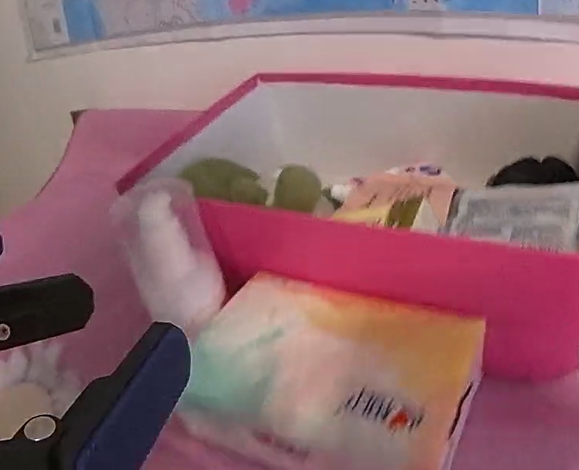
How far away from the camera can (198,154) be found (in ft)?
1.16

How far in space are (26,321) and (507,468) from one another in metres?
0.20

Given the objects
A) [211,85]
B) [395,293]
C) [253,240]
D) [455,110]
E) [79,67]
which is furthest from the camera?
[79,67]

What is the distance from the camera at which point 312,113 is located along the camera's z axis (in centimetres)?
39.3

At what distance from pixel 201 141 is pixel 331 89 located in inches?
4.35

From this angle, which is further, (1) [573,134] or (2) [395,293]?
(1) [573,134]

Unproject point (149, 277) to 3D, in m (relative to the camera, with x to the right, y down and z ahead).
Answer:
(-0.069, 0.021, 0.228)

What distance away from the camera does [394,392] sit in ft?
0.57

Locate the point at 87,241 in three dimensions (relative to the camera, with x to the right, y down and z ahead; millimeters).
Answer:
(-193, 9, 428)

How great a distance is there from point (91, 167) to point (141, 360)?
1.771 feet

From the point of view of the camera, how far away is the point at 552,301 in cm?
17.7

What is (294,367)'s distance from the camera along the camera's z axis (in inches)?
7.64

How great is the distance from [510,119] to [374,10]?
14.5cm

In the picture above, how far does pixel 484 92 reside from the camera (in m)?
0.30

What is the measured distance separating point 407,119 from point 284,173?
0.13 meters

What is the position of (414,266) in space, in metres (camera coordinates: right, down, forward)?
(0.054, 0.014, 0.203)

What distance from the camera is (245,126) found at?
0.40 meters

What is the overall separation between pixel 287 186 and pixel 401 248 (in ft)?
0.30

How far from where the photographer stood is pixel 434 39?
0.34 m

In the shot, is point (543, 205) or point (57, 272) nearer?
point (543, 205)

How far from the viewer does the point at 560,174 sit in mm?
264

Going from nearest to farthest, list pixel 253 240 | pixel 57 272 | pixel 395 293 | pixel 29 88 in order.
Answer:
pixel 395 293 < pixel 253 240 < pixel 57 272 < pixel 29 88

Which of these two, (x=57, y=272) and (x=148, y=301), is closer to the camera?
(x=148, y=301)
